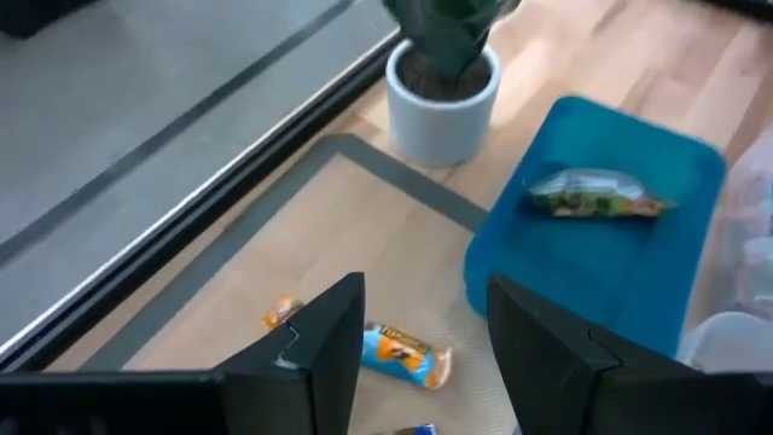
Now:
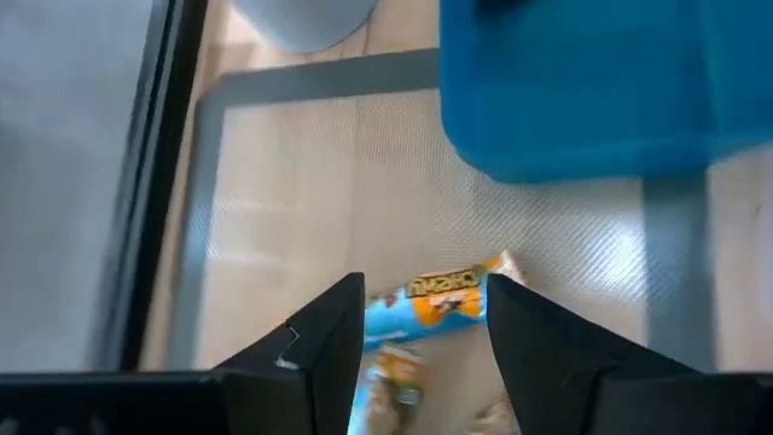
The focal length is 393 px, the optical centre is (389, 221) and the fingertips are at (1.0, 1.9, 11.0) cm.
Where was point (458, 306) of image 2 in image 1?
[405, 358]
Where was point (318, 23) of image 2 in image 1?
[428, 149]
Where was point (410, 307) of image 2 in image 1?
[377, 339]
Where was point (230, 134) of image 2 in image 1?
[327, 169]
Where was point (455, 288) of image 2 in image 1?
[411, 345]
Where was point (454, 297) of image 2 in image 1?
[407, 350]
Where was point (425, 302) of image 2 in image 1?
[388, 342]
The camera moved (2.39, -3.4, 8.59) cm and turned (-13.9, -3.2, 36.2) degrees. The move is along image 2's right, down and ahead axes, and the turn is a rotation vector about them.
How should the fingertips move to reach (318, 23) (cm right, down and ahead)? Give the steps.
In image 1: (428, 149)
Lens distortion: small
Corrected for the turn = (428, 149) rotated by (13.9, 3.2, -36.2) degrees = (368, 32)
Disparity in x = 368 - 318 = 50 px
Pixels from centre = 368 - 389 = -21 px
Depth = (focal length * move right - pixels from centre * move ahead) / disparity = (393 * 2.39 - (-21) * 8.59) / 50 = (939.27 - (-180.39)) / 50 = 1119.66 / 50 = 22.4 cm
Right of the camera = (x - centre x) * depth / focal length = (318 - 389) * 22.4 / 393 = -4.0 cm
Down from the camera = (y - centre y) * depth / focal length = (23 - 221) * 22.4 / 393 = -11.3 cm
From the fingertips = (right, down, depth) - fingertips = (-4.0, -11.3, 22.4) - (1.0, 1.9, 11.0) = (-5.0, -13.2, 11.4) cm
Is that point where the fingertips would close? no
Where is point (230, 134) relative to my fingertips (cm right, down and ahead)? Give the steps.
In image 1: (327, 169)
Lens distortion: small
Corrected for the turn = (327, 169) rotated by (13.9, 3.2, -36.2) degrees = (296, 118)
Disparity in x = 296 - 230 = 66 px
Pixels from centre = 296 - 389 = -93 px
Depth = (focal length * move right - pixels from centre * move ahead) / disparity = (393 * 2.39 - (-93) * 8.59) / 66 = (939.27 - (-798.87)) / 66 = 1738.14 / 66 = 26.3 cm
Right of the camera = (x - centre x) * depth / focal length = (230 - 389) * 26.3 / 393 = -10.6 cm
Down from the camera = (y - centre y) * depth / focal length = (134 - 221) * 26.3 / 393 = -5.8 cm
From the fingertips = (right, down, depth) - fingertips = (-10.6, -5.8, 26.3) - (1.0, 1.9, 11.0) = (-11.6, -7.7, 15.3) cm
Is that point where the fingertips would close? no
